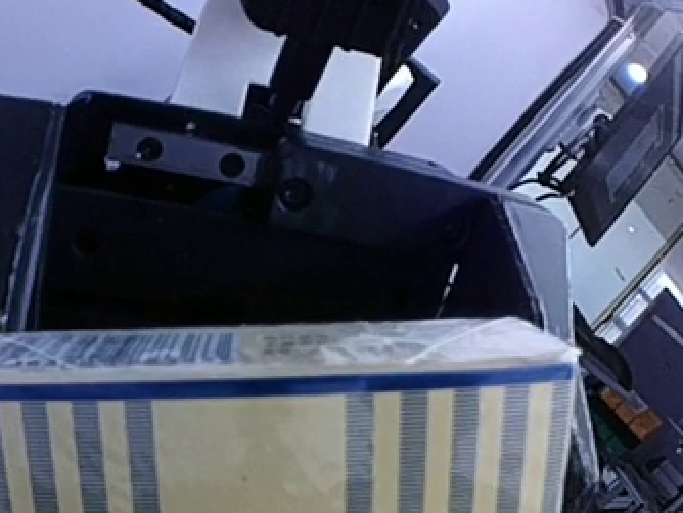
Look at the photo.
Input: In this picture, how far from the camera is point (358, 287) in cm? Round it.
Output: 17 cm
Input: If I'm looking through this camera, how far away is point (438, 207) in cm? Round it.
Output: 17 cm
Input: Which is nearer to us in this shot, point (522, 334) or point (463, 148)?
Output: Point (522, 334)
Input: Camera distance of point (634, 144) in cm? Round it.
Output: 82 cm
